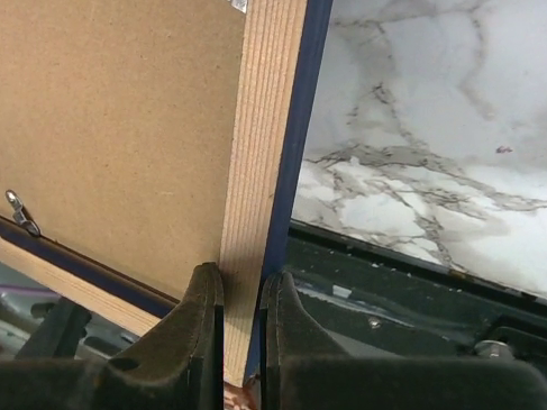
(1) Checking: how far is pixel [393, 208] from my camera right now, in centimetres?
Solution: Roughly 29.2cm
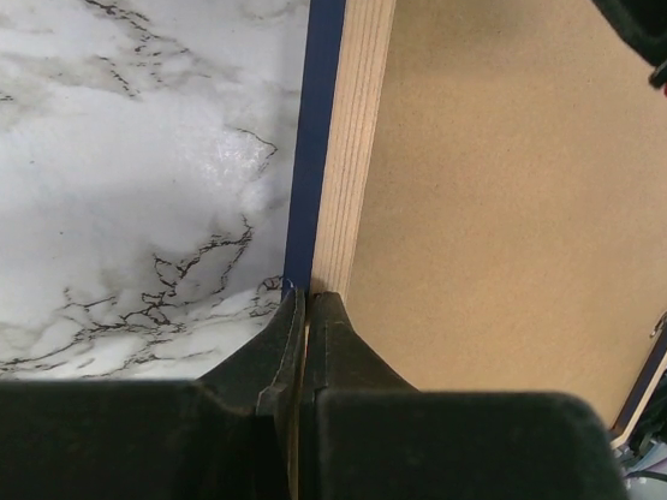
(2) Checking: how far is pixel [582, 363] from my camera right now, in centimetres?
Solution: Roughly 30.9cm
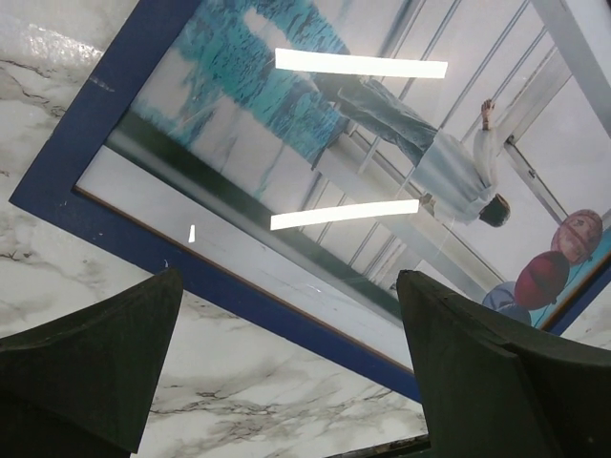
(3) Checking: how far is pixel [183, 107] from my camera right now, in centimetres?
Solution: Roughly 20.0cm
